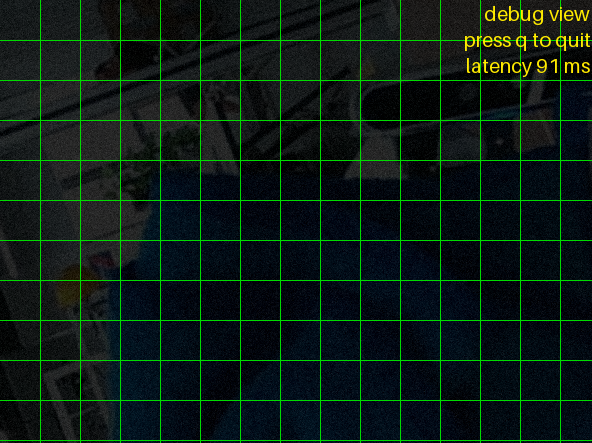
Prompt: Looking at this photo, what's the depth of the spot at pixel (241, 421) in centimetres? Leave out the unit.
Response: 12.1

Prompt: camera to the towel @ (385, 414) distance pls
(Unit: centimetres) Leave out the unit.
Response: 12.0

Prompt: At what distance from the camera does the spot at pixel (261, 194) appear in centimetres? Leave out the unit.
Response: 12.3

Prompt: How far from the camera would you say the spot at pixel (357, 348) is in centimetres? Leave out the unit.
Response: 12.1

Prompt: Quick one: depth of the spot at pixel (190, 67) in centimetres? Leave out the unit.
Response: 137.5

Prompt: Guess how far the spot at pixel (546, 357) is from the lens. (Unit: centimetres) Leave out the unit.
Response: 13.7

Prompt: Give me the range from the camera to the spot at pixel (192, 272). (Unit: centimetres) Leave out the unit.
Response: 12.3

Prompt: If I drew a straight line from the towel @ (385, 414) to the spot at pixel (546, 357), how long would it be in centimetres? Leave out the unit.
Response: 3.2

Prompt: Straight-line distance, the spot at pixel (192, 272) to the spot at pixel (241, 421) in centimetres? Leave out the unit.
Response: 2.2

